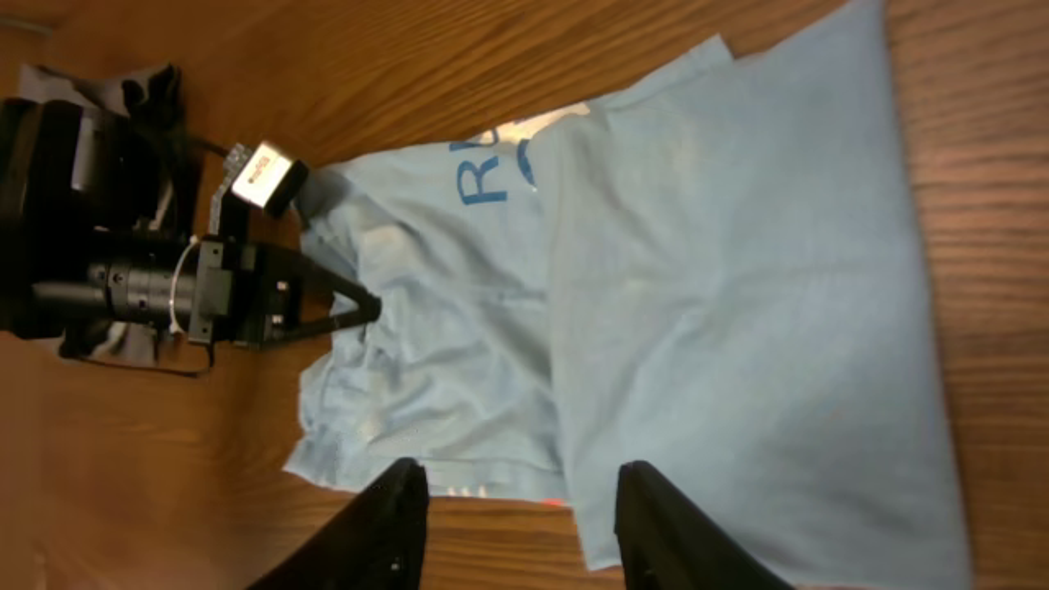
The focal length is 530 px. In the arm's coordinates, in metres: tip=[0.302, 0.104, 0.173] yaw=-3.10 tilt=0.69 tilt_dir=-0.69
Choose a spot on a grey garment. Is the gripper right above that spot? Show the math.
Grey garment: pixel (744, 353)
Where the gripper would land: (724, 372)
Gap right in the image ≈ 0.009 m
Gap up in the image ≈ 0.010 m
Image right, in the arm's axes = (cos(yaw), sin(yaw)) = (cos(-3.10), sin(-3.10)) = (-0.999, -0.042)
Image up, in the arm's axes = (-sin(yaw), cos(yaw)) = (0.042, -0.999)
Move = gap right × image right + gap up × image up = 0.009 × (-0.999, -0.042) + 0.010 × (0.042, -0.999) = (-0.009, -0.010) m
Goal = tip + move = (0.302, 0.104) + (-0.009, -0.010) = (0.293, 0.094) m
Distance to move = √((-0.009)² + (-0.010)²) = 0.013 m
Lined up (within 0.02 m)? 0.013 < 0.02, so yes
